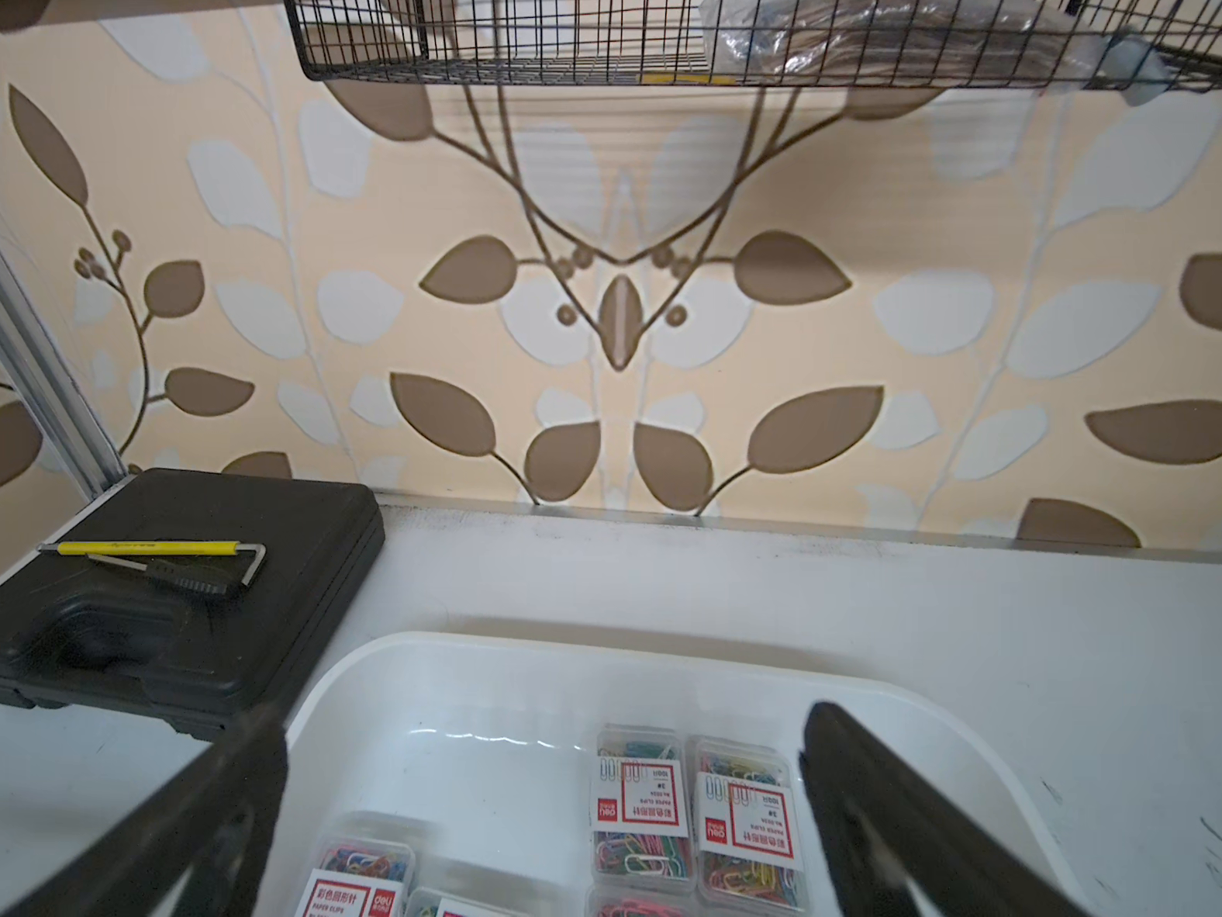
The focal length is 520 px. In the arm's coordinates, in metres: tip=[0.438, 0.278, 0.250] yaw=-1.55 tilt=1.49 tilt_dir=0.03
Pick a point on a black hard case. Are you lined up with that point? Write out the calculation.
Black hard case: at (169, 606)
Where the gripper would land if lowered straight down: below the picture
Gap right in the picture ≈ -0.274 m
Gap up in the picture ≈ 0.197 m
Picture right, in the arm's axes = (cos(yaw), sin(yaw)) = (cos(-1.55), sin(-1.55)) = (0.021, -1.000)
Picture up, in the arm's axes = (-sin(yaw), cos(yaw)) = (1.000, 0.021)
Move = gap right × picture right + gap up × picture up = -0.274 × (0.021, -1.000) + 0.197 × (1.000, 0.021) = (0.191, 0.278) m
Target = tip + move = (0.438, 0.278) + (0.191, 0.278) = (0.629, 0.556) m
Length of the move = √(0.191² + 0.278²) = 0.337 m
Lined up (within 0.02 m)? 0.337 ≥ 0.02, so no
